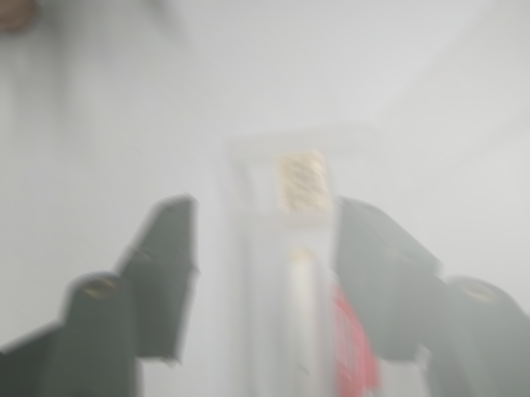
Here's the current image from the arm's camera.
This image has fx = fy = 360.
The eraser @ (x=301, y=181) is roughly 2.0 cm across.
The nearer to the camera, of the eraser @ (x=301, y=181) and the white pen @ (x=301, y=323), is the white pen.
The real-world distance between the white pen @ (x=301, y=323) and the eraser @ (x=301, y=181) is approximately 6.3 cm.
